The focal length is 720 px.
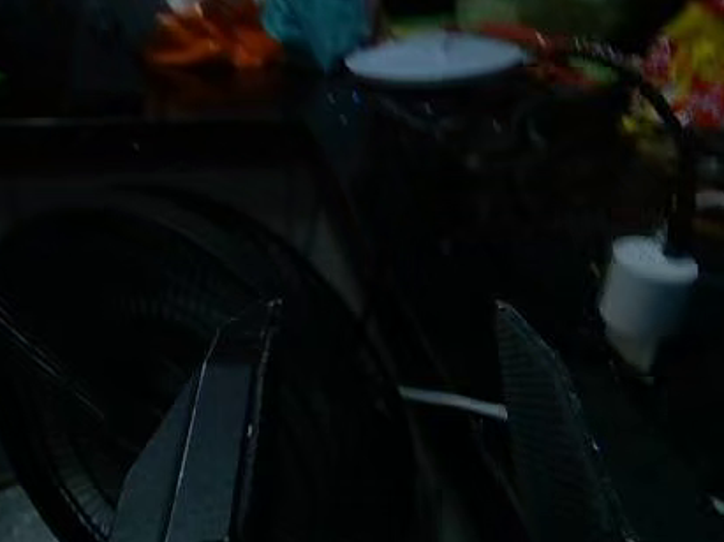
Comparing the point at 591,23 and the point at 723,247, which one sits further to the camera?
the point at 591,23

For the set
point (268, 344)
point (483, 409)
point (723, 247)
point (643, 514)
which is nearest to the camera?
point (643, 514)

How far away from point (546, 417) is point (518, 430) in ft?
0.035

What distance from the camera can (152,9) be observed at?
0.662m

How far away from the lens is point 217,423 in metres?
0.081

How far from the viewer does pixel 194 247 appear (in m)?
0.378

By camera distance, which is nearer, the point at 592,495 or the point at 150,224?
the point at 592,495

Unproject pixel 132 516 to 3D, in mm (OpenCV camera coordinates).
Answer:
(-23, 25, 73)

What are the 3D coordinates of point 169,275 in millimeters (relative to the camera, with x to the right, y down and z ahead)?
(-109, 2, 404)

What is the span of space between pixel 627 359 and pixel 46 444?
44.3 centimetres

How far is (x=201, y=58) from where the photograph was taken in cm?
71.8

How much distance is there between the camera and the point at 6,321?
0.467m

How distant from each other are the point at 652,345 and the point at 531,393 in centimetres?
25.7

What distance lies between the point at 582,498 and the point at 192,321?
359 mm

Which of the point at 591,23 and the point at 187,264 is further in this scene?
the point at 591,23

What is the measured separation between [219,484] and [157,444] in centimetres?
1.3

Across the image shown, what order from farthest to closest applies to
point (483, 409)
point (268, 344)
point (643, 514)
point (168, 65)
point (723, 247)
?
point (168, 65), point (723, 247), point (483, 409), point (268, 344), point (643, 514)

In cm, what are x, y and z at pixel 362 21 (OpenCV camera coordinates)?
(0.0, -26.5, 74.5)

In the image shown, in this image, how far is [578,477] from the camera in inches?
3.20

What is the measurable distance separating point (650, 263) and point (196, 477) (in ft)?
0.923

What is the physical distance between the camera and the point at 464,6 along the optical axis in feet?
2.710

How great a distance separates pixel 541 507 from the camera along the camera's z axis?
91 millimetres

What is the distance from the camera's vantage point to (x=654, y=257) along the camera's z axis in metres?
0.321
